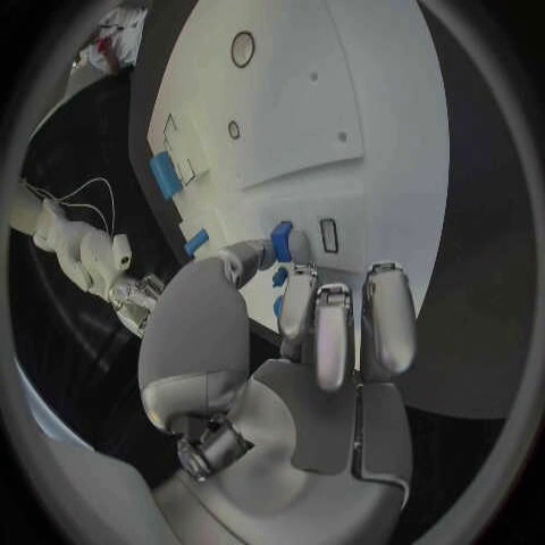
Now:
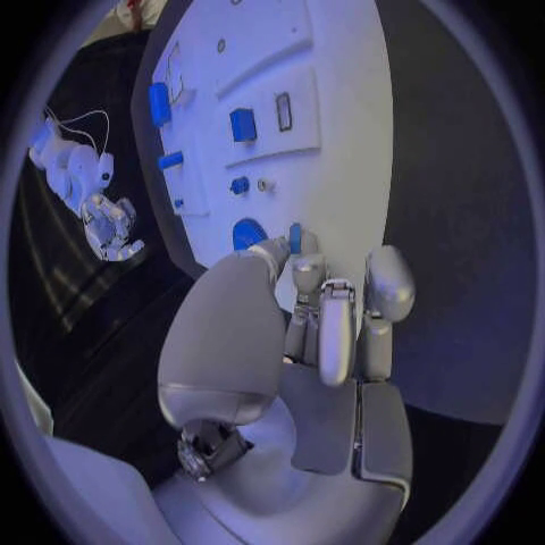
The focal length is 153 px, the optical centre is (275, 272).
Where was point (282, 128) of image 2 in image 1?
[326, 249]
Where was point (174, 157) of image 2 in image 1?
[199, 237]
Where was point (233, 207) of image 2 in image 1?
[272, 285]
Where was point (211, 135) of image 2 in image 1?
[239, 224]
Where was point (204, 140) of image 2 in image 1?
[231, 225]
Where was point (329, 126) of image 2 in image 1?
[375, 252]
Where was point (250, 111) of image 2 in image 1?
[289, 226]
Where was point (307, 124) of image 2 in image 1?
[354, 252]
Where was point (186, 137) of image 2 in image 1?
[207, 215]
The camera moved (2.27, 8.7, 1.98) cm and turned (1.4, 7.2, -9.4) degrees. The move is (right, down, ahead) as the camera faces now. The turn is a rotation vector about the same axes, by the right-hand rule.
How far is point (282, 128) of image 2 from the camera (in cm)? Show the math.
Match in image 1: (326, 249)
Lens distortion: too large to triangulate
Estimated depth ~ 10.3 cm
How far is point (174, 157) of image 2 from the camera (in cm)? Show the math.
Match in image 1: (199, 237)
Lens distortion: too large to triangulate
Estimated depth ~ 17.8 cm
